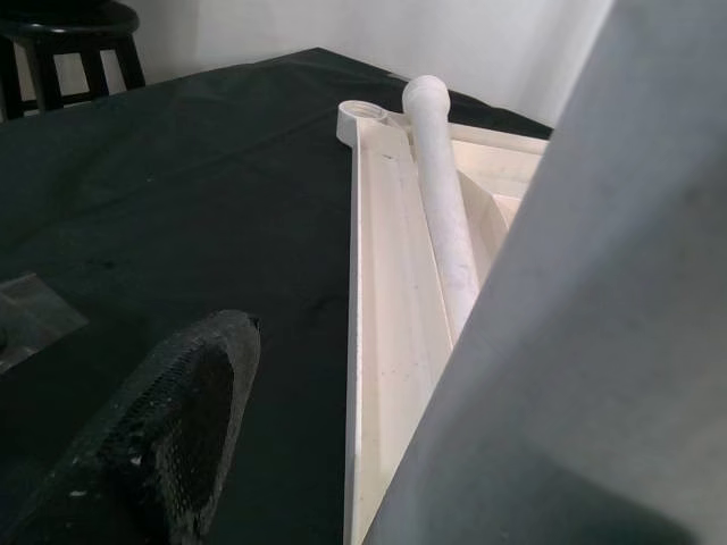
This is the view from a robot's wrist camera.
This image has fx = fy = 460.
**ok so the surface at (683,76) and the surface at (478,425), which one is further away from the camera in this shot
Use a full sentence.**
Of the surface at (683,76) and the surface at (478,425), the one farther from the camera is the surface at (478,425).

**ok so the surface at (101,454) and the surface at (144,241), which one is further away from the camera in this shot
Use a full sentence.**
Of the surface at (101,454) and the surface at (144,241), the one farther from the camera is the surface at (144,241).

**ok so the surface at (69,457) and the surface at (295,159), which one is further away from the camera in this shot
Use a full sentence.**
Of the surface at (69,457) and the surface at (295,159), the one farther from the camera is the surface at (295,159).

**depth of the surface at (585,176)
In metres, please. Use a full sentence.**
The z-distance from the camera to the surface at (585,176) is 0.053 meters.

